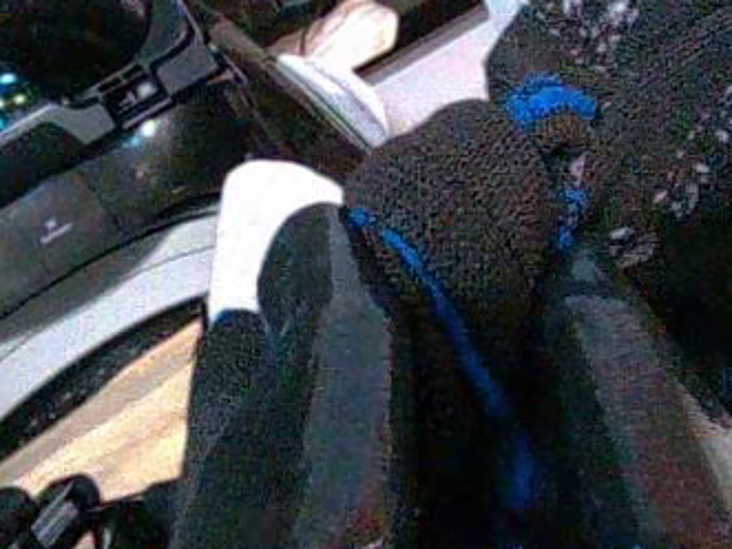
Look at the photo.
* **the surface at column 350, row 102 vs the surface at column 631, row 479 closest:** the surface at column 631, row 479
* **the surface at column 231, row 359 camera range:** 8.6 centimeters
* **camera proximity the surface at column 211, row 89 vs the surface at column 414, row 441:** the surface at column 414, row 441
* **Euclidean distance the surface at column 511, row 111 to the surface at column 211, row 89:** 61.4 centimeters
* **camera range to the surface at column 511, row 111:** 9.4 centimeters
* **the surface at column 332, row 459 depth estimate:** 6.2 centimeters
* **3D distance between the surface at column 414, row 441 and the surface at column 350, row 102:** 48.2 centimeters
